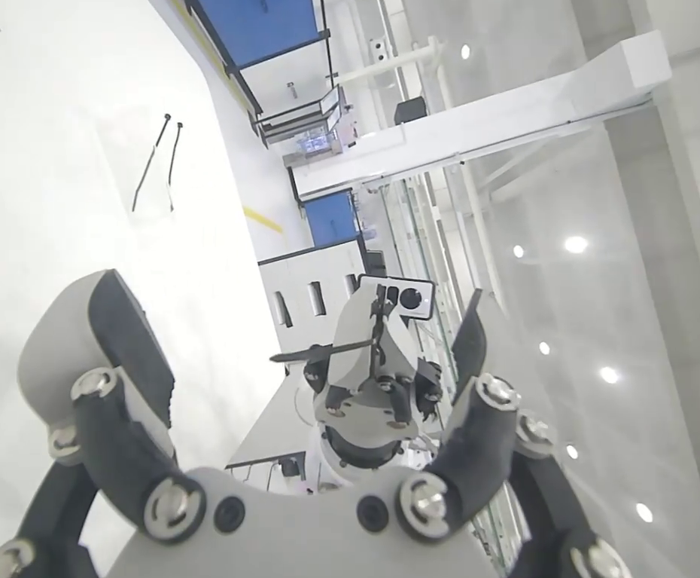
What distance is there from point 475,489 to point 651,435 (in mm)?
4787

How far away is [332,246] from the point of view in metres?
1.06

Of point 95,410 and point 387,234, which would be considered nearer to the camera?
point 95,410

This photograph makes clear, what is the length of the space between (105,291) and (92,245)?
17.9 cm

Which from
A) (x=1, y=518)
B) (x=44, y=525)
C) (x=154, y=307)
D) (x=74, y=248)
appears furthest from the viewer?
(x=154, y=307)

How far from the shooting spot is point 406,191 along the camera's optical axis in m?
4.74

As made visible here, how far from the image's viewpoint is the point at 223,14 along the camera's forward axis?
179.3 cm

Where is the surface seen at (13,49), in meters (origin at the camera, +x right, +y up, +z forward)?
(-0.211, 0.150, 0.166)

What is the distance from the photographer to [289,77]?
2475mm

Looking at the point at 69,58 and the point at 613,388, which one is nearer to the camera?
the point at 69,58

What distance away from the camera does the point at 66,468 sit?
0.07m

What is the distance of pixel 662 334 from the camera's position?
11.518ft

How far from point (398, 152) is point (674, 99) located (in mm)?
2123

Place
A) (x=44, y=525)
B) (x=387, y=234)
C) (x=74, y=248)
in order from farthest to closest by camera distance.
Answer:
(x=387, y=234) → (x=74, y=248) → (x=44, y=525)

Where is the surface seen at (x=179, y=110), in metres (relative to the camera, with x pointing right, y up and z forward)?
(-0.231, 0.242, 0.401)

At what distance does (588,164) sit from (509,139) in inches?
34.19

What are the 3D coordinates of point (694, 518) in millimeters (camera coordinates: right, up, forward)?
(2969, -1971, 3683)

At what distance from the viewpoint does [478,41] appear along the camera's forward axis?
3.88 m

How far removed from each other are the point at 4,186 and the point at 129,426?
188 millimetres

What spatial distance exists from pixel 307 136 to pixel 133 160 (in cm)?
335.2

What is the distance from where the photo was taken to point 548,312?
4327mm

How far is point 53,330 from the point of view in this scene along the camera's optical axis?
7.4 cm

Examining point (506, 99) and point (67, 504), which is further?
point (506, 99)
